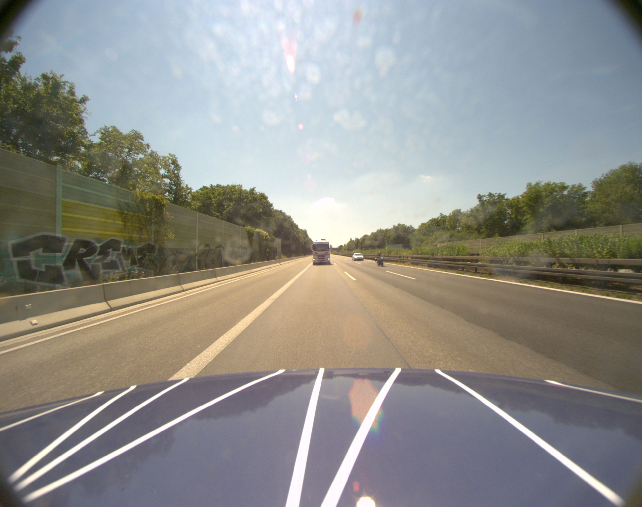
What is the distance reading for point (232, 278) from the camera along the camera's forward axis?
51.9 ft

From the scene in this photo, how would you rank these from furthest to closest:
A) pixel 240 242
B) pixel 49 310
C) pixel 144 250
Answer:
pixel 240 242 → pixel 144 250 → pixel 49 310

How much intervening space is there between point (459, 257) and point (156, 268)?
18884 millimetres

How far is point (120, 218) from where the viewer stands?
9.65 m

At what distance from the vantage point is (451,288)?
9895 mm

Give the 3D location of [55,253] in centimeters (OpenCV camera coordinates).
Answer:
(-872, -7, 737)

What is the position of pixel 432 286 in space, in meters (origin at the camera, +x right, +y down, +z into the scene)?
(5.17, 1.42, 10.59)

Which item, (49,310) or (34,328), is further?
(49,310)

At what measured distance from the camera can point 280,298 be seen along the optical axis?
8701 mm

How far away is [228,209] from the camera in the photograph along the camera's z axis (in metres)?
34.4

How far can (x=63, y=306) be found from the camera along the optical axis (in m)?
5.74

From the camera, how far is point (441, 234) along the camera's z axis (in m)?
66.0

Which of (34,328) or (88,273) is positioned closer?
(34,328)

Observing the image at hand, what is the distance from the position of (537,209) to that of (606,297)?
40.0 meters

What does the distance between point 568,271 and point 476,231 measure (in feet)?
182

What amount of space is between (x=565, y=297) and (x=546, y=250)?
10.7 feet

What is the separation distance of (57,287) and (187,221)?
304 inches

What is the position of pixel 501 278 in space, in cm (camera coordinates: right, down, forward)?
(979, 121, 1234)

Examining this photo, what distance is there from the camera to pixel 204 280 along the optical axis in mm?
12449

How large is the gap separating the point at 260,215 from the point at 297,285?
2781 cm

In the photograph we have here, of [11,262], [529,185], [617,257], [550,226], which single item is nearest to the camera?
[11,262]

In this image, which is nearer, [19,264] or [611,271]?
[19,264]

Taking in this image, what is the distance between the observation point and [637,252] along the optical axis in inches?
285
